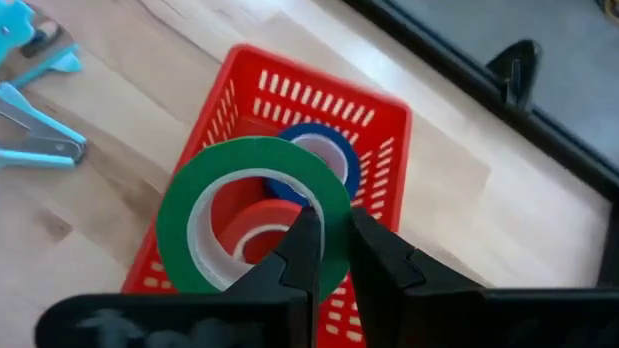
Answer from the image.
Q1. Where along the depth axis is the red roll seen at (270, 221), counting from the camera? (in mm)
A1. roughly 175 mm

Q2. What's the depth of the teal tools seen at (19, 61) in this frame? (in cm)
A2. roughly 20.3 cm

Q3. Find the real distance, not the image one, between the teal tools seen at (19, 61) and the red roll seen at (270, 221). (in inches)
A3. roughly 7.5 in

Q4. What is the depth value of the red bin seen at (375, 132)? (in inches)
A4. roughly 8.2 in

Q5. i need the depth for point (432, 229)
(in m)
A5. roughly 0.239 m

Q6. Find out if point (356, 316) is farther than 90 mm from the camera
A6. yes

